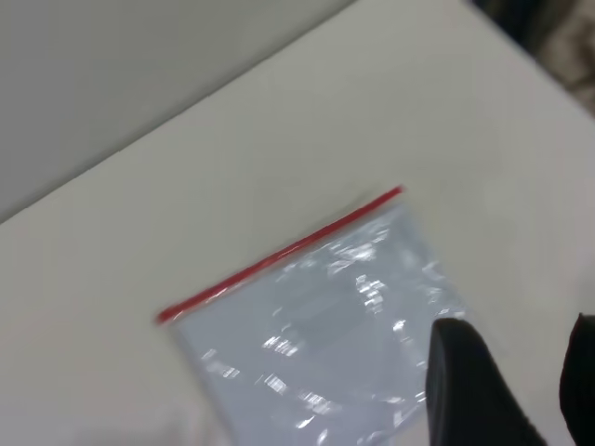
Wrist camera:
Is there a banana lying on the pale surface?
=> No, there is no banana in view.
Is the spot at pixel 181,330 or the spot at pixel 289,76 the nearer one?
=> spot at pixel 181,330
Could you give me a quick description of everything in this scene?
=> A clear plastic bag with a red strip along its top edge lies on a pale, plain surface. Black gripper fingers reach in at the lower right, and there is a grey area at the upper left. A dark, blurry brownish patch shows in the upper right corner.
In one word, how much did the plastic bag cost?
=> Unknown
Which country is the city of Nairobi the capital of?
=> Nairobi is the capital of Kenya.
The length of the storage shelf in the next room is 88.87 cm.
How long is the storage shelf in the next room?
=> The storage shelf is 88.87 cm long.
